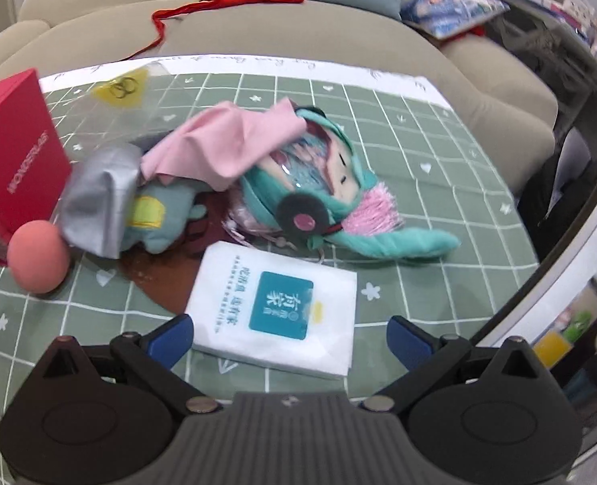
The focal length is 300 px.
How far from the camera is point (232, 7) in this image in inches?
21.93

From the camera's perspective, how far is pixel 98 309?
6.43 inches

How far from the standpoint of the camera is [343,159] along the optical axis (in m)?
0.222

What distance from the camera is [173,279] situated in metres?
0.180

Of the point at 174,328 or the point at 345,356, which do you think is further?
the point at 345,356

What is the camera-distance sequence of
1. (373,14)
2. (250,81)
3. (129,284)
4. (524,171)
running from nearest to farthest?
(129,284) → (250,81) → (524,171) → (373,14)

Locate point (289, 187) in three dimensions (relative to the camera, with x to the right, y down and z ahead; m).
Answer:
(-0.005, -0.032, 0.177)

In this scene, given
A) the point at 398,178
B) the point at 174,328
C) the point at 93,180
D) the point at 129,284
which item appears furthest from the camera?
the point at 398,178

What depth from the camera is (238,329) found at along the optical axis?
157mm

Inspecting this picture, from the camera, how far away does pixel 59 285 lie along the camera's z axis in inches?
6.47

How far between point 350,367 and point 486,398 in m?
0.116

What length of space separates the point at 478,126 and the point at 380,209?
51.4 centimetres

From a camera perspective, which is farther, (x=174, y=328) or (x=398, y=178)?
(x=398, y=178)

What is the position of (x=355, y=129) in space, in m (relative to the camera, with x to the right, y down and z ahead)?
(0.063, -0.125, 0.314)

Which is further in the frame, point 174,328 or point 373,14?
point 373,14

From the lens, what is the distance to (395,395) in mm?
60

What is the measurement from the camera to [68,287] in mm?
165

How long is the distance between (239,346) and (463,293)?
17.4cm

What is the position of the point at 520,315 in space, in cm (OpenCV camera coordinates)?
(10.3, 3.3, 10.9)

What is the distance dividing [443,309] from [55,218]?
12.64 inches

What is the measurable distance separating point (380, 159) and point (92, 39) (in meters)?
0.717

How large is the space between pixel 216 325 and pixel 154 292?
5.2 cm

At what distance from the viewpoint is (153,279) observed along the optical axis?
178mm
